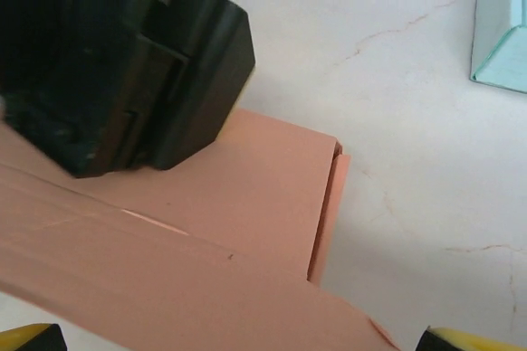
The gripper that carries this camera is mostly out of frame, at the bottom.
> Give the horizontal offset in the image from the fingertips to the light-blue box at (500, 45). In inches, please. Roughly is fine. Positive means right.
6
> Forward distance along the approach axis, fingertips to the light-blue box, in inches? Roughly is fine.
7
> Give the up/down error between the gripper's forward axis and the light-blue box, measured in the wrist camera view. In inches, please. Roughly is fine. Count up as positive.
3
